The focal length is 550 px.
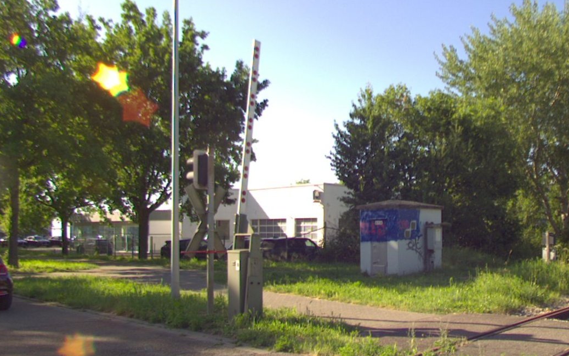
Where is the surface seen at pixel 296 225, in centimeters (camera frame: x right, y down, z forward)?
(122, 431, 5153)

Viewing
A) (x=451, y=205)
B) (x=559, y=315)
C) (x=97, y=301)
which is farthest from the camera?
(x=451, y=205)

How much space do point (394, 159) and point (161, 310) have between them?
18695mm

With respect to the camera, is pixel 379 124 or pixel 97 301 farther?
pixel 379 124

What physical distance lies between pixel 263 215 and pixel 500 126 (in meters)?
29.6

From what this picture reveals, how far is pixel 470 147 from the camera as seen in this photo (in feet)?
81.3

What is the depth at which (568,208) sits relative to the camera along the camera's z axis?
3664 cm

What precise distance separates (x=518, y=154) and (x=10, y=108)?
23097mm

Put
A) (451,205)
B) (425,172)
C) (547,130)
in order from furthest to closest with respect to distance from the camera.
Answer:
1. (547,130)
2. (425,172)
3. (451,205)

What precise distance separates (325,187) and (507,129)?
74.3ft

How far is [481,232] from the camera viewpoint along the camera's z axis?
87.0ft

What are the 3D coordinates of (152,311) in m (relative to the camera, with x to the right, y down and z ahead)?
(-2.33, 2.36, 10.08)

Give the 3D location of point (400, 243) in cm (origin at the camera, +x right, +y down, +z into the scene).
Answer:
(393, 214, 1794)

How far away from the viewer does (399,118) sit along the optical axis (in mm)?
27929

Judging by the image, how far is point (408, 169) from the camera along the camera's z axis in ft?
88.7

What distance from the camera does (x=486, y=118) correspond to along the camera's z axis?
28.7 m

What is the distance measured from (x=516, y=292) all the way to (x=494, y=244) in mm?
15863

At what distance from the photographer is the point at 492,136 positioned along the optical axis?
91.0 feet

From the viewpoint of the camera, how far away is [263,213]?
179ft

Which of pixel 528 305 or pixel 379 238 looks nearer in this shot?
pixel 528 305

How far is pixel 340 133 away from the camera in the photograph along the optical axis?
27.5 metres

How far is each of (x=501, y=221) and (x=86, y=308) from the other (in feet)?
65.6

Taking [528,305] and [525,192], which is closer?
[528,305]
